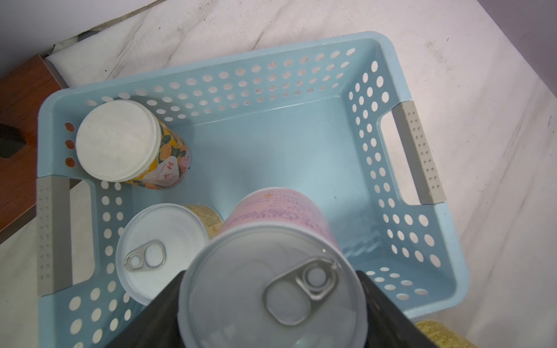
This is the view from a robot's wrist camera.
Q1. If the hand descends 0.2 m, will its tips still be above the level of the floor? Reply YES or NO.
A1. NO

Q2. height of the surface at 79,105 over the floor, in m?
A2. 0.075

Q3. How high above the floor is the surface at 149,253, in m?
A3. 0.060

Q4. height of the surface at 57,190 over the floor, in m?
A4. 0.079

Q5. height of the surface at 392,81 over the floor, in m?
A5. 0.082

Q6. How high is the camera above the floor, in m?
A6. 0.232

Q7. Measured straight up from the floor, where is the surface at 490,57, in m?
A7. 0.000

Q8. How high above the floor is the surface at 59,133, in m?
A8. 0.077

